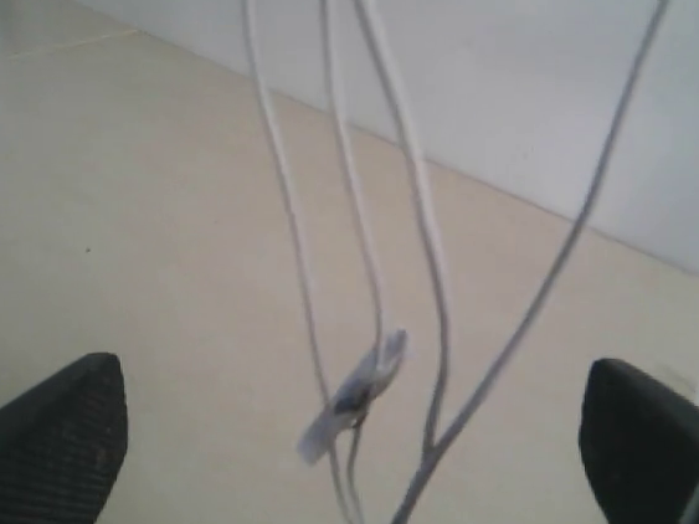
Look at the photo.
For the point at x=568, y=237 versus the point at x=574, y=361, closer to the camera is the point at x=574, y=361.
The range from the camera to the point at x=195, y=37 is 0.819 m.
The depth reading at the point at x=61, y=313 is 0.431 m.
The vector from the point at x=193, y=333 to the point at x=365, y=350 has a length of 0.119 m.
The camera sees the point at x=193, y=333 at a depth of 0.424 m.
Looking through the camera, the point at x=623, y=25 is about 0.457 m away.
